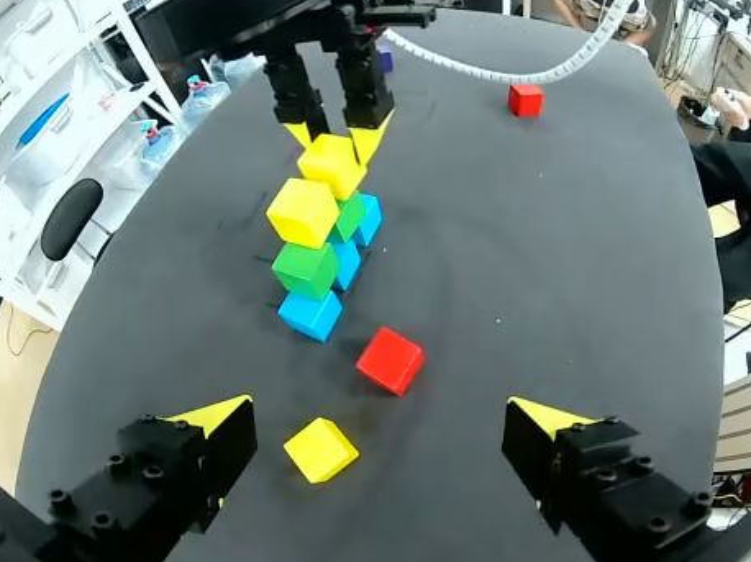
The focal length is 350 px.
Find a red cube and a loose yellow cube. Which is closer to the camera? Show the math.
Red cube: pixel (391, 358), depth ≈ 20.7 cm
Loose yellow cube: pixel (322, 449), depth ≈ 18.4 cm
Depths: 18.4 < 20.7
Closer to the camera: loose yellow cube
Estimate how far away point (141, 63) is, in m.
1.050
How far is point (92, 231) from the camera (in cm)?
103.2
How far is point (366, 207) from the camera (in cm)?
26.5
